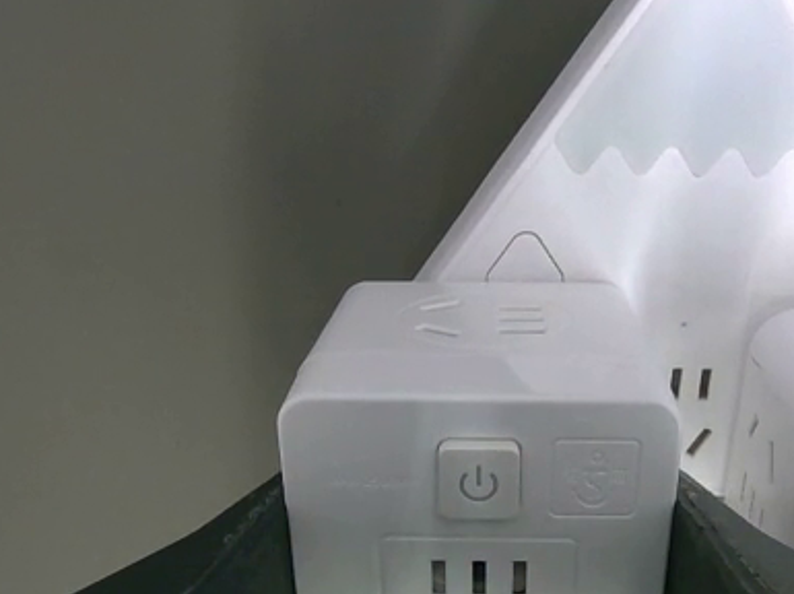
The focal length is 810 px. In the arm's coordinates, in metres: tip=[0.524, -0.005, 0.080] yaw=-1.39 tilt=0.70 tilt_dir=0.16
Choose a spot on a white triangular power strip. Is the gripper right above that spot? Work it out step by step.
White triangular power strip: pixel (691, 168)
Spot straight below the gripper: (479, 488)
Offset right in the image ≈ 0.046 m
Offset up in the image ≈ 0.061 m
Image right, in the arm's axes = (cos(yaw), sin(yaw)) = (cos(-1.39), sin(-1.39)) = (0.180, -0.984)
Image up, in the arm's axes = (-sin(yaw), cos(yaw)) = (0.984, 0.180)
Move = offset right * image right + offset up * image up = 0.046 * (0.180, -0.984) + 0.061 * (0.984, 0.180) = (0.068, -0.034) m
Goal = tip + move = (0.524, -0.005) + (0.068, -0.034) = (0.592, -0.039) m
Length of the move = sqrt(0.068^2 + (-0.034)^2) = 0.076 m
Lined up (within 0.02 m)? 0.076 >= 0.02, so no
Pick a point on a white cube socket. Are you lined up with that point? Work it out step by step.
White cube socket: pixel (479, 434)
Spot straight below the gripper: (479, 488)
Offset right in the image ≈ 0.000 m
Offset up in the image ≈ 0.017 m
Image right, in the arm's axes = (cos(yaw), sin(yaw)) = (cos(-1.39), sin(-1.39)) = (0.180, -0.984)
Image up, in the arm's axes = (-sin(yaw), cos(yaw)) = (0.984, 0.180)
Move = offset right * image right + offset up * image up = 0.000 * (0.180, -0.984) + 0.017 * (0.984, 0.180) = (0.017, 0.003) m
Goal = tip + move = (0.524, -0.005) + (0.017, 0.003) = (0.541, -0.002) m
Length of the move = sqrt(0.017^2 + 0.003^2) = 0.017 m
Lined up (within 0.02 m)? 0.017 < 0.02, so yes
